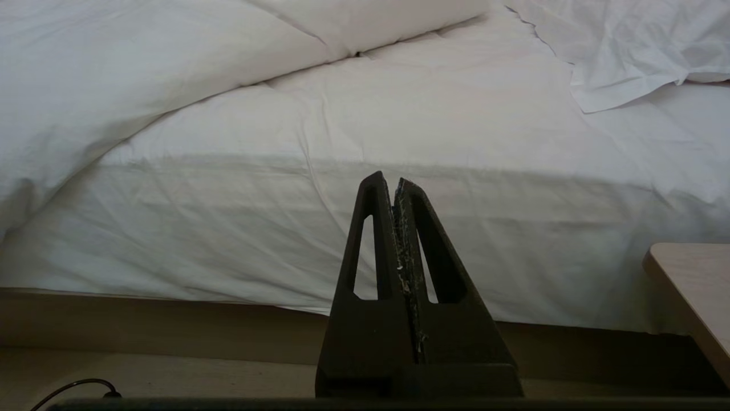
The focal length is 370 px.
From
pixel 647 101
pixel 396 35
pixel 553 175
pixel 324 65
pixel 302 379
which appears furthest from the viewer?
pixel 302 379

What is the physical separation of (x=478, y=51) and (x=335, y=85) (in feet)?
0.874

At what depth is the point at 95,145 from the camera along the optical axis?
1.402 feet

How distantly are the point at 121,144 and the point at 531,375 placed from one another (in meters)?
0.812

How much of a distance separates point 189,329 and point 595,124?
78.4 centimetres

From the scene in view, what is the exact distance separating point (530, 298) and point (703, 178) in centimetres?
21.3

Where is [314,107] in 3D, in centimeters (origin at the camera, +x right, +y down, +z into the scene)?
(-6.6, -12.5, 46.6)

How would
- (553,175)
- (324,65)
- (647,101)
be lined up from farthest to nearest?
(324,65), (647,101), (553,175)

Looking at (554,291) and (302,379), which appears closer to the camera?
(554,291)

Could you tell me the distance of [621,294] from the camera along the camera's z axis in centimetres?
43.7

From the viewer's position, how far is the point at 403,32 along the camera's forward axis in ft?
2.184

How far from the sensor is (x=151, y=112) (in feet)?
1.459

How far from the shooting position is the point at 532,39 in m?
0.647

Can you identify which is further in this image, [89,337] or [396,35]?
[89,337]

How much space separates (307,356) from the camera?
771mm

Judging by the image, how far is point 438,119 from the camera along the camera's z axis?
43.2 centimetres

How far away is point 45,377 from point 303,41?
897mm

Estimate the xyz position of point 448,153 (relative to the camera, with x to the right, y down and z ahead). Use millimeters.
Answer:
(86, -57, 395)

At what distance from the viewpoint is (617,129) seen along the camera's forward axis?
1.303 feet

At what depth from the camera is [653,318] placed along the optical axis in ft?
1.501

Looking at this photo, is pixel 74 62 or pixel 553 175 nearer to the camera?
pixel 553 175

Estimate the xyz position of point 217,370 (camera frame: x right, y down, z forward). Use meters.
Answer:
(-0.324, 0.352, 0.796)

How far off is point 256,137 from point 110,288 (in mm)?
332
